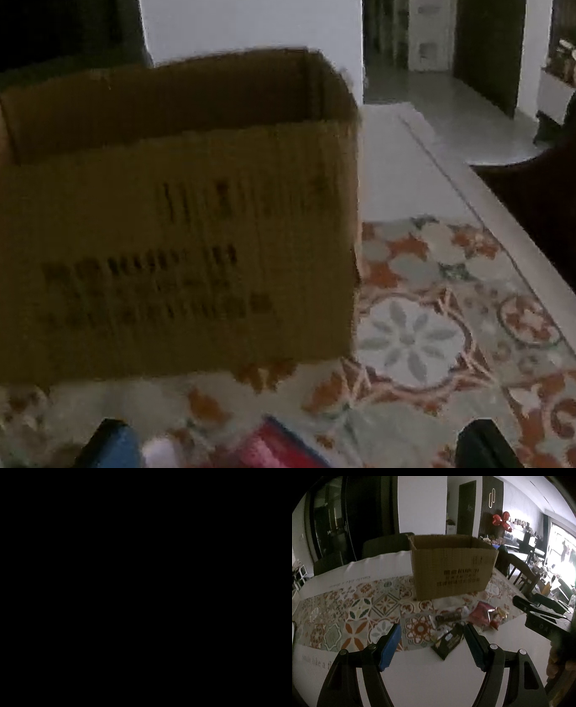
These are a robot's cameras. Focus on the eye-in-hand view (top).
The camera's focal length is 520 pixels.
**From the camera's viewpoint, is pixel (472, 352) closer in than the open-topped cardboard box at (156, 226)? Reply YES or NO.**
NO

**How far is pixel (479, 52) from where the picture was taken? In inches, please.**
116.3 in

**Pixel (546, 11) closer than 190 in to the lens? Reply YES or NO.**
YES

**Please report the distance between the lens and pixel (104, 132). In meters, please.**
0.351 m

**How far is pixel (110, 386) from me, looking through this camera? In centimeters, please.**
29.4 cm

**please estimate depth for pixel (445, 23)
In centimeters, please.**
323.1 cm

